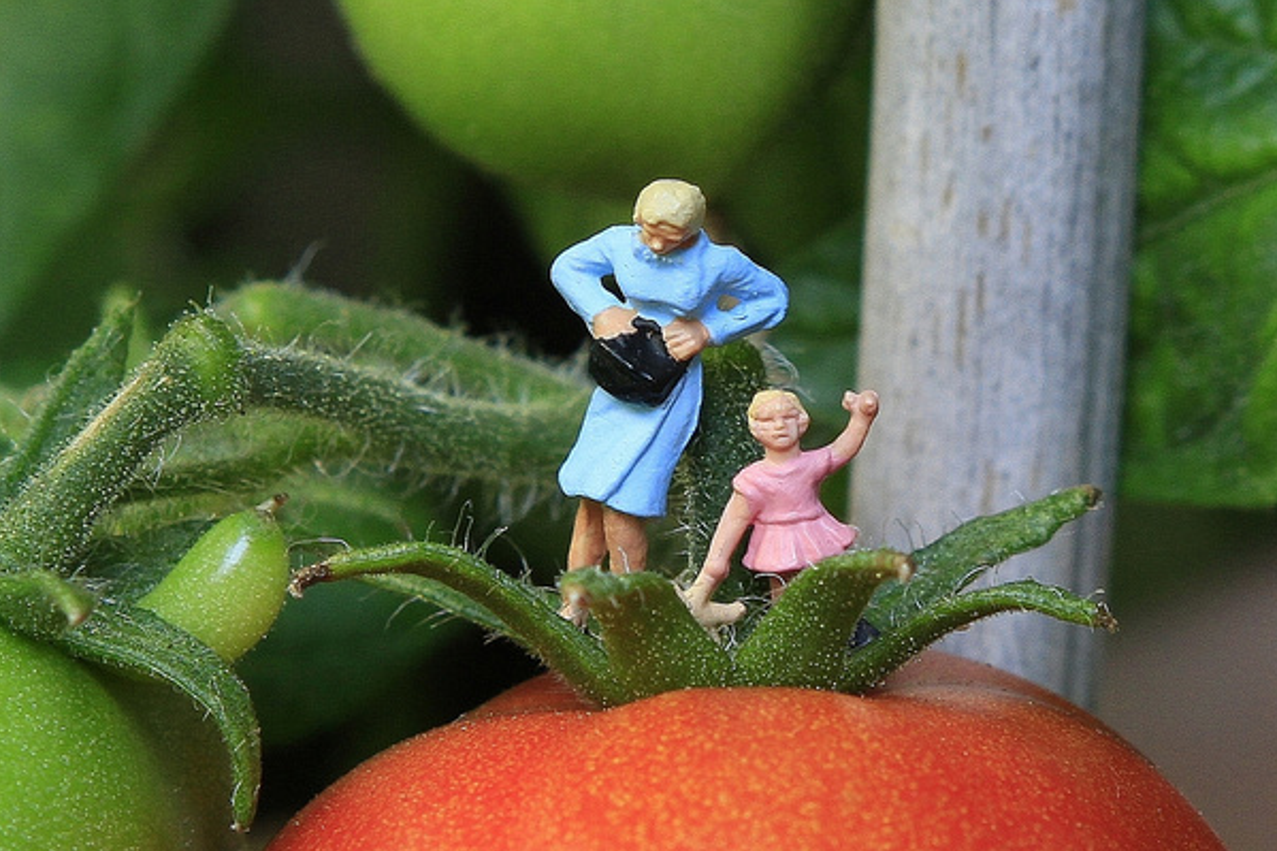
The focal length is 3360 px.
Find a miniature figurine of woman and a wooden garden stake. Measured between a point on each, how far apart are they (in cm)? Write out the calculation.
Miniature figurine of woman: at (685, 323), depth ≈ 16.0 cm
Wooden garden stake: at (1011, 62), depth ≈ 17.5 cm
Difference in the image plane ≈ 2.2 cm
Depth difference = 17.5 - 16.0 = 1.5 cm
Distance = √(difference in the image plane² + depth difference²) = √(2.2² + 1.5²) = 2.7 cm
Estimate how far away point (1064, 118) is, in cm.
17.7
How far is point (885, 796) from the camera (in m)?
0.15
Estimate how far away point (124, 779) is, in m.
0.16
